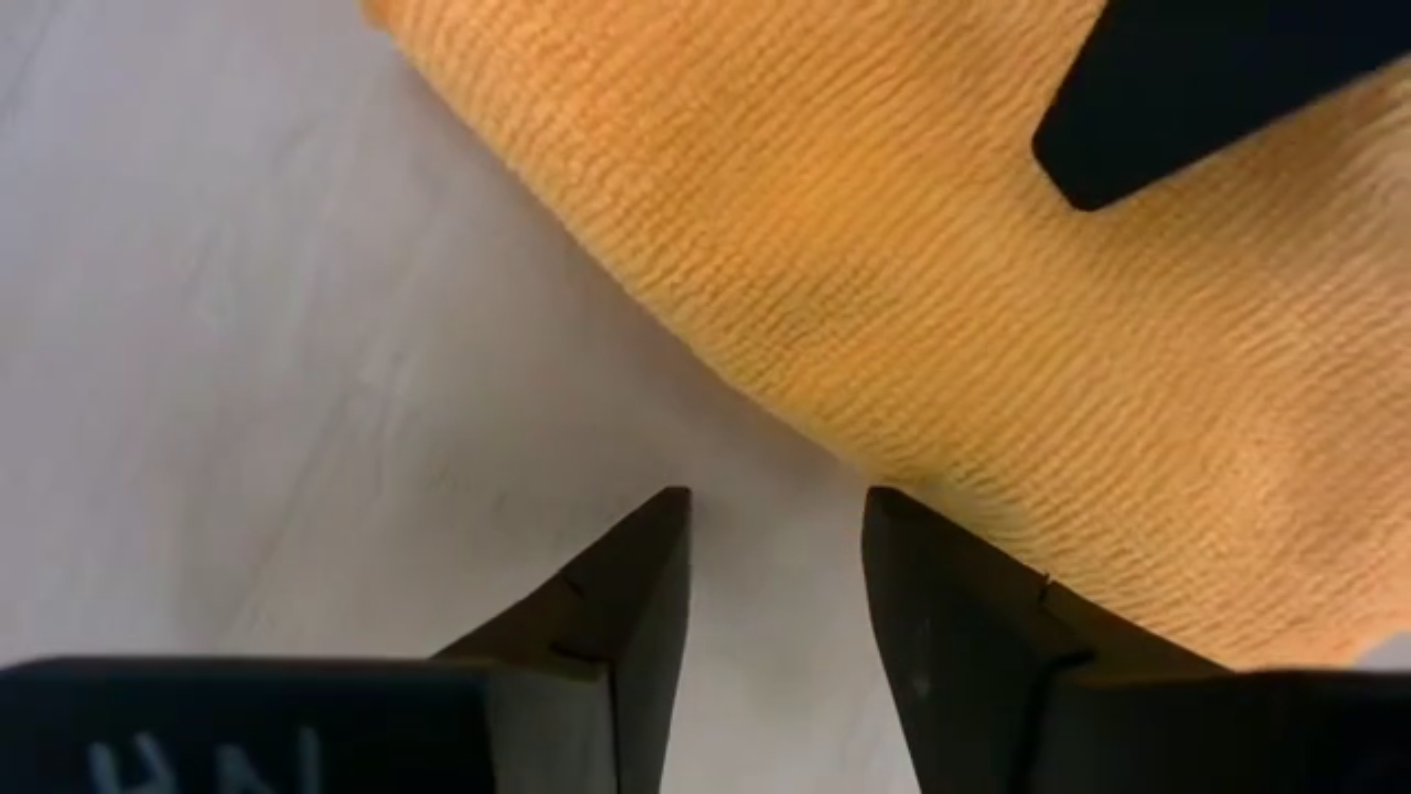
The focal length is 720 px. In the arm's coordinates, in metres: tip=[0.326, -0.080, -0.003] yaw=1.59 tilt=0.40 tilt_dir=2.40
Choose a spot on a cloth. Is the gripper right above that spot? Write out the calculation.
Cloth: at (1114, 376)
Spot straight below the gripper: (765, 520)
Offset right in the image ≈ 0.043 m
Offset up in the image ≈ 0.023 m
Image right, in the arm's axes = (cos(yaw), sin(yaw)) = (cos(1.59), sin(1.59)) = (-0.019, 1.000)
Image up, in the arm's axes = (-sin(yaw), cos(yaw)) = (-1.000, -0.019)
Move = offset right · image right + offset up · image up = 0.043 · (-0.019, 1.000) + 0.023 · (-1.000, -0.019) = (-0.024, 0.043) m
Target = tip + move = (0.326, -0.080) + (-0.024, 0.043) = (0.302, -0.037) m
Length of the move = √((-0.024)² + 0.043²) = 0.049 m
Lined up (within 0.02 m)? 0.049 ≥ 0.02, so no
